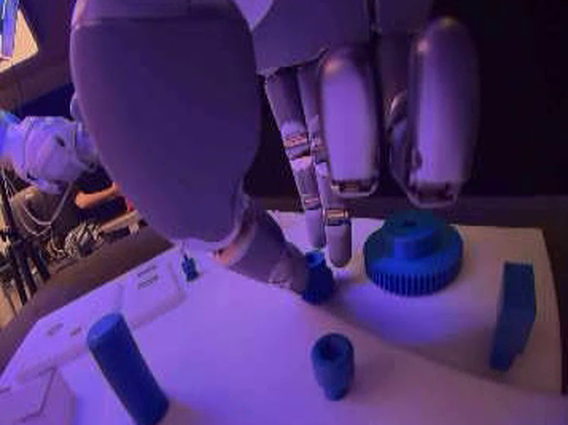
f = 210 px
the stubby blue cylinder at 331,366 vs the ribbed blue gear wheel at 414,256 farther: The ribbed blue gear wheel
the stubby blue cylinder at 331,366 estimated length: 0.7 in
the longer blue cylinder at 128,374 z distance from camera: 2.2 in
